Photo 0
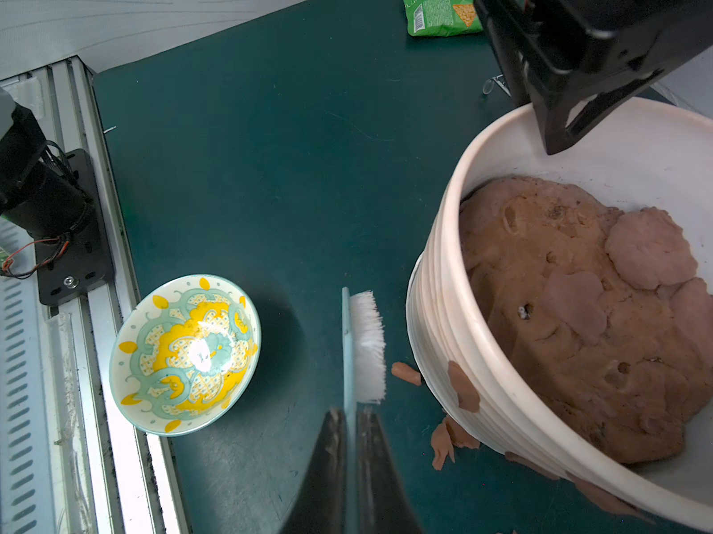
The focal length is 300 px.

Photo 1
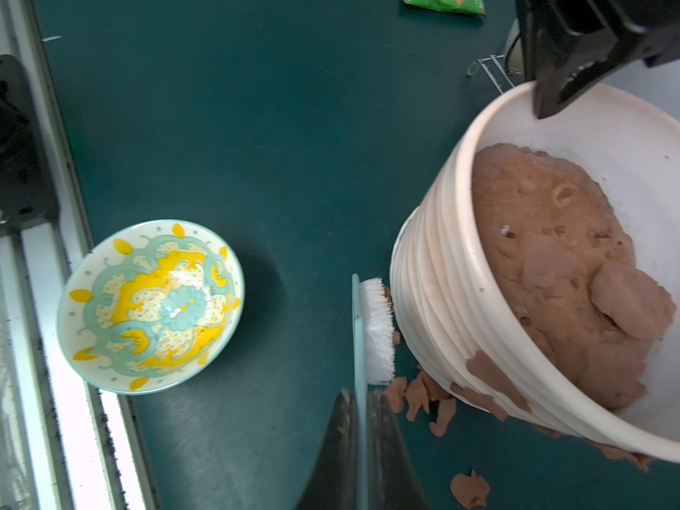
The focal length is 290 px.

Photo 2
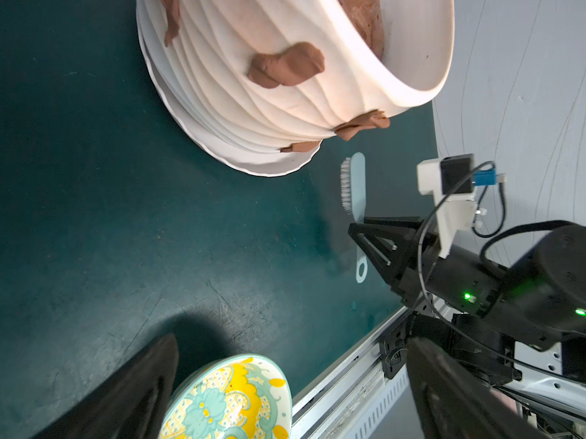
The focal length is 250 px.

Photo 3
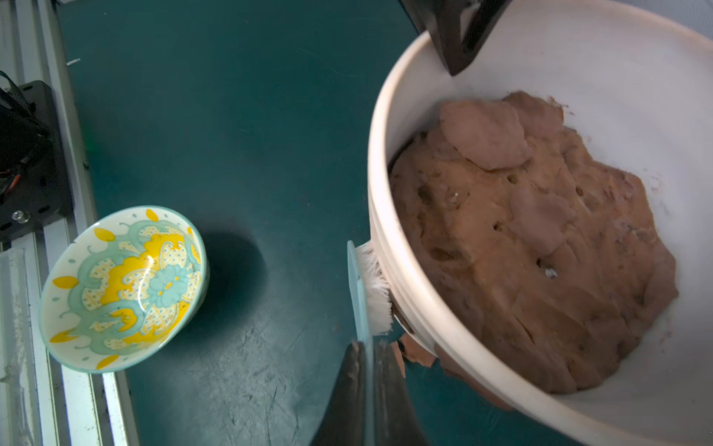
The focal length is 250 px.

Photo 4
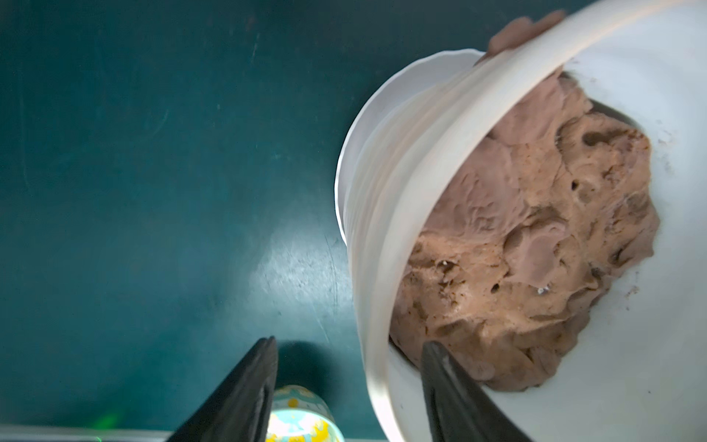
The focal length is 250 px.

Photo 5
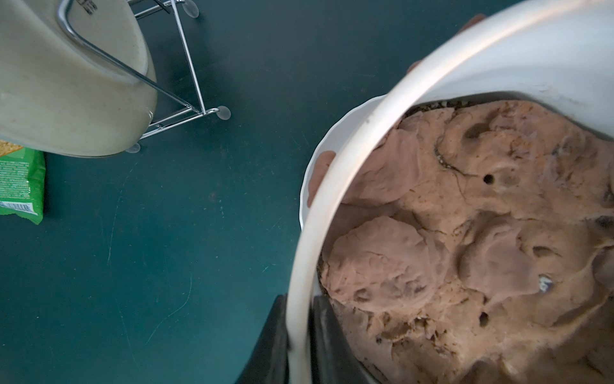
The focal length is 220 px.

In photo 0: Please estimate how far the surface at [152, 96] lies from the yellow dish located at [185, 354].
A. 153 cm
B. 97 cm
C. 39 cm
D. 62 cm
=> C
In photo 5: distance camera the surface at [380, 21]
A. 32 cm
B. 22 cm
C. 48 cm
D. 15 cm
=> B
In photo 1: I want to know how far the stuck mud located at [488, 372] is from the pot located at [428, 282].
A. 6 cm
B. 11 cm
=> A
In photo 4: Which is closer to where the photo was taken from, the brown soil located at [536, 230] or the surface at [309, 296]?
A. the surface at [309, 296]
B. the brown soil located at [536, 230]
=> B
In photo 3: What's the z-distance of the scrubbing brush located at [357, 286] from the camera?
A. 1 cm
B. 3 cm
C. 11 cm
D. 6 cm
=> C
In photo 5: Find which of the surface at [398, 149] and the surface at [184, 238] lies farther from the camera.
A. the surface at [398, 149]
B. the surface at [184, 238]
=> B
